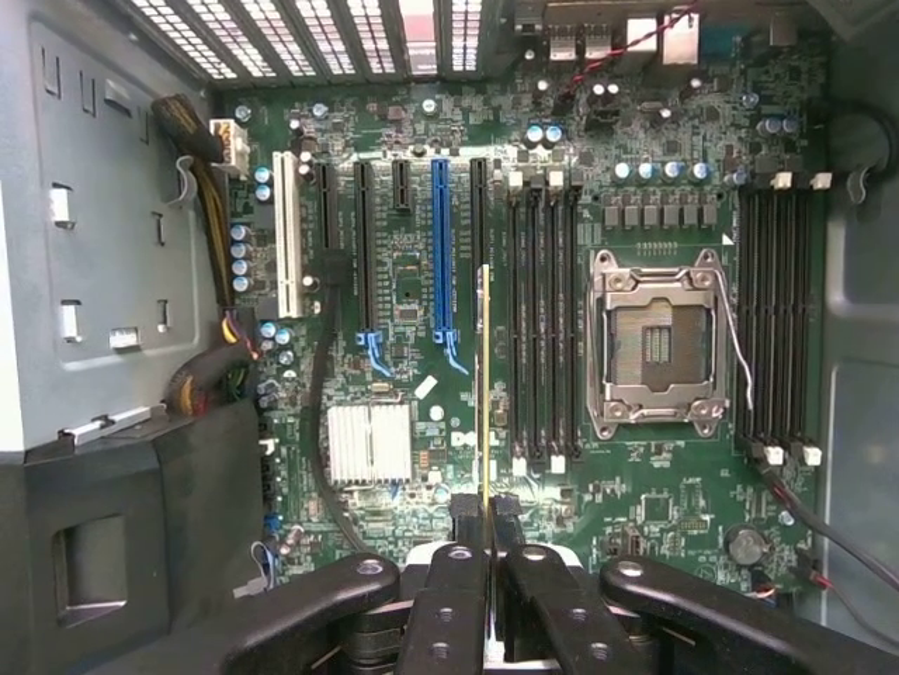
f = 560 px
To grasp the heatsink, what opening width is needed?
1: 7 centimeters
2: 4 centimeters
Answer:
2
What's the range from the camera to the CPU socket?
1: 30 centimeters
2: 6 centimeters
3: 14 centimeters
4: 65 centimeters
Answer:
1
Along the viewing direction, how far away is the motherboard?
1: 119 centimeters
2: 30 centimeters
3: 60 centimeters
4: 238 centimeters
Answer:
2
